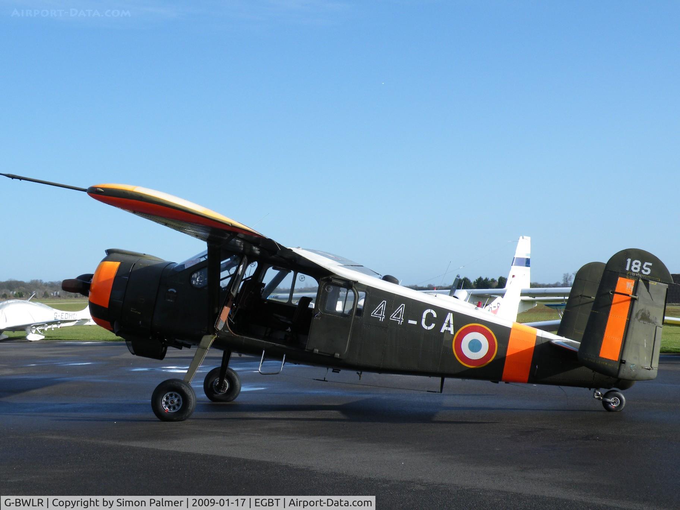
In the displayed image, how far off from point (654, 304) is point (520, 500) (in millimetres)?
4429

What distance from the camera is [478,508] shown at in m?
4.92

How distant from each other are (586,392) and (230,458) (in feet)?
26.4

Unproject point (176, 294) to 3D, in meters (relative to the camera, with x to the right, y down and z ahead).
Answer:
(-2.52, 0.61, 9.22)

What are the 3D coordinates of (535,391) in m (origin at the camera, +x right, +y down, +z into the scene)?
(3.86, 2.69, 11.84)

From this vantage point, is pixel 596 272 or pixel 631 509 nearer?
pixel 631 509

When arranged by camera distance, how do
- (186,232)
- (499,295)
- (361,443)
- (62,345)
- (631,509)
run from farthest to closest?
(499,295) → (62,345) → (186,232) → (361,443) → (631,509)

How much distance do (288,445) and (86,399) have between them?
510 centimetres

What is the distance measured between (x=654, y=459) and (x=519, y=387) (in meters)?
5.91

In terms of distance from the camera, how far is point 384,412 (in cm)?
951

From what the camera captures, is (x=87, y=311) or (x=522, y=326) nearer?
(x=522, y=326)

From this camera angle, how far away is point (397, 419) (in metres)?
8.96

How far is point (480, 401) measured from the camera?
34.6 feet

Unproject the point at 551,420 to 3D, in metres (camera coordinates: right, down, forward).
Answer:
(3.10, 2.43, 8.80)

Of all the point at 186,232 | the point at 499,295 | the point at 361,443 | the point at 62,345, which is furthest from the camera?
the point at 499,295

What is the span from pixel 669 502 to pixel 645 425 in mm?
3492

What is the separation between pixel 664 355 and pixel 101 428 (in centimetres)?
1753

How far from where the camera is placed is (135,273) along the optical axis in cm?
940

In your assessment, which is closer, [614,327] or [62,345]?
[614,327]

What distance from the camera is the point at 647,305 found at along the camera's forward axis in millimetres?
8273

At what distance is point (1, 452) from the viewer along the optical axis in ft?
21.7

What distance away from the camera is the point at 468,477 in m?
5.82

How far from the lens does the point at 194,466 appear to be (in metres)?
6.04
